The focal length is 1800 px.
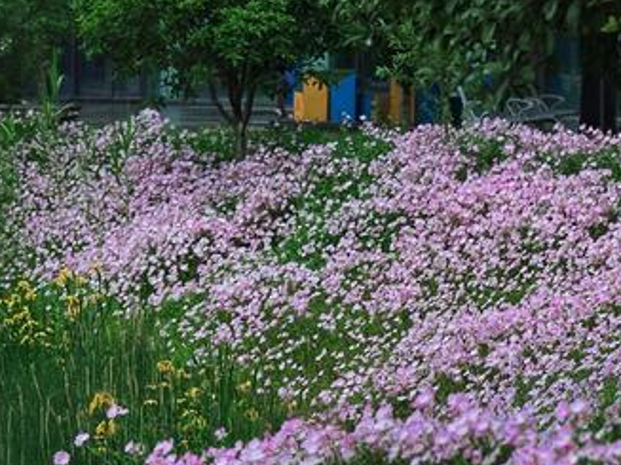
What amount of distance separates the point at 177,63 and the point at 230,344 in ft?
26.8

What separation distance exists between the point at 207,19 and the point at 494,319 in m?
8.79

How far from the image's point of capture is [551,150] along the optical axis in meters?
17.1

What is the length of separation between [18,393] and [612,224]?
5.51 m

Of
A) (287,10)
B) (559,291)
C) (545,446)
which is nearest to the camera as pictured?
(545,446)

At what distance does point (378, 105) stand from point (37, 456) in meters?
21.8

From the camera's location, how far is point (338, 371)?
12.3 m

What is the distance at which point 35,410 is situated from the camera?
10507 millimetres

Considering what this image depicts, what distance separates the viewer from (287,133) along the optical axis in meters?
21.7

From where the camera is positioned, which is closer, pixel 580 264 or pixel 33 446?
pixel 33 446

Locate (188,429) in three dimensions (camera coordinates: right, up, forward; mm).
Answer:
(-675, -1097, 10005)

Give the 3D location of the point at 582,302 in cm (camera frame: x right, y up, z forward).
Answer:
(184, -48, 1216)

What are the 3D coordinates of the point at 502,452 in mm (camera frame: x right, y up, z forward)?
(680, -781, 6357)

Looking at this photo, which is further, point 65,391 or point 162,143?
point 162,143

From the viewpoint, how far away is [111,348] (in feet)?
39.0

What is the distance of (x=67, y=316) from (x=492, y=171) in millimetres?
4957

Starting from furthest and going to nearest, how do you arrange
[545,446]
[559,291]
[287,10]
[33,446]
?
[287,10] > [559,291] > [33,446] > [545,446]

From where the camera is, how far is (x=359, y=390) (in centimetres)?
1148

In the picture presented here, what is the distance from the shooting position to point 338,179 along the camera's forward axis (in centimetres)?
1818

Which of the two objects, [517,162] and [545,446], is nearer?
[545,446]

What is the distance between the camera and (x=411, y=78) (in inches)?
923

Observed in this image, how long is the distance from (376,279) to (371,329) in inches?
50.5

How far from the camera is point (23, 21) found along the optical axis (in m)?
22.4
